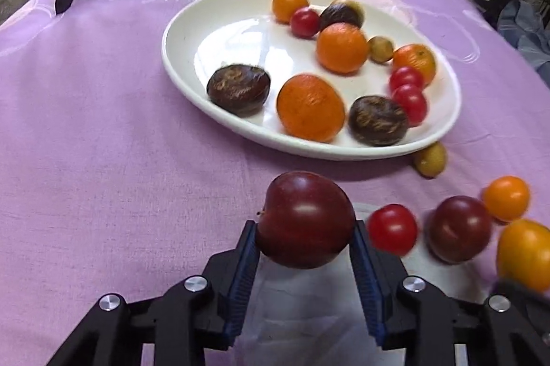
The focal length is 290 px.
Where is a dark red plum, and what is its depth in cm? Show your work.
Location: (306, 220)
Opposite edges: (291, 267), (322, 176)
Size in pixels = √((322 - 291)² + (267 - 176)²) = 96 px
Physical size ≈ 3.6 cm
Depth = focal length × physical size / size in pixels = 290 × 3.6 / 96 = 10.9 cm
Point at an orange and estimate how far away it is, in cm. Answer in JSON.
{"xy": [530, 254], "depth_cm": 9.4}
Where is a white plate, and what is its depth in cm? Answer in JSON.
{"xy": [194, 35], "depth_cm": 23.0}
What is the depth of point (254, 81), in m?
0.179
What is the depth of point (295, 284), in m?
0.139
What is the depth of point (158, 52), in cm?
22.9
